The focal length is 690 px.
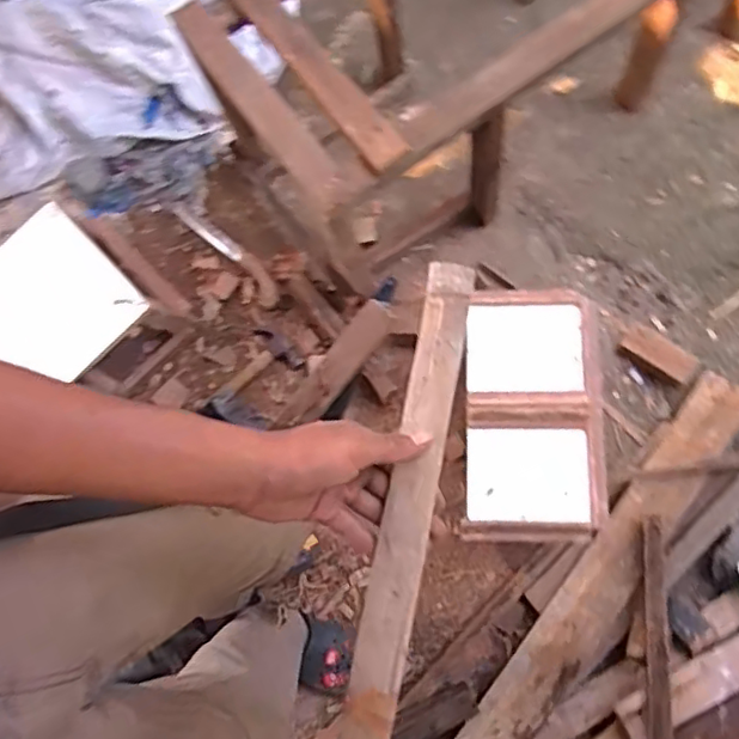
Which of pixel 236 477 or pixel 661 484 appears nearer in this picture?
pixel 236 477

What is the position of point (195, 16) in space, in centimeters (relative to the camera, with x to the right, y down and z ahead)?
(-27.9, -57.9, 112.0)

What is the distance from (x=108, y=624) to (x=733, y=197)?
1387 mm

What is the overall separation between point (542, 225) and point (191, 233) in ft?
2.478

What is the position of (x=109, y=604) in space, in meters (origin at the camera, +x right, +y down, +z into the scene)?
(-0.191, 0.174, 0.548)

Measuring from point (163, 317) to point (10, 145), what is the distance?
617 mm

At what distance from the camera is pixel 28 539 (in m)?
0.515

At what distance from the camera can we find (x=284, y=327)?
1.412 metres

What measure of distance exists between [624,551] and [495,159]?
72.1 cm

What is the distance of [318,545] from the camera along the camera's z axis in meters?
1.292

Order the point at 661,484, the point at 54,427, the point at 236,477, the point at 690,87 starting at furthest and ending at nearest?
the point at 690,87 → the point at 661,484 → the point at 236,477 → the point at 54,427

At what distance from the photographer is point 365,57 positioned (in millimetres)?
1494

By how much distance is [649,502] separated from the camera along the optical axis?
1.203m

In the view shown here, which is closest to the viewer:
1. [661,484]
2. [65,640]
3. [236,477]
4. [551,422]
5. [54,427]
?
[54,427]

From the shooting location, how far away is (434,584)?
1.248 meters

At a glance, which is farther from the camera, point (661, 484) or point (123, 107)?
point (123, 107)

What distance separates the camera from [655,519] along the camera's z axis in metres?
1.174

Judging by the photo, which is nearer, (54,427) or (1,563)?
(54,427)

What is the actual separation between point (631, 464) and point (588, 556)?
7.21 inches

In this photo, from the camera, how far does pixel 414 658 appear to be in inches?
49.01

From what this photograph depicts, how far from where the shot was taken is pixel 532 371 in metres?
1.042

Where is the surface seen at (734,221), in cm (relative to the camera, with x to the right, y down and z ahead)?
(76.7, -31.0, 136.9)

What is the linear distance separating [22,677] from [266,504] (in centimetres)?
18.8
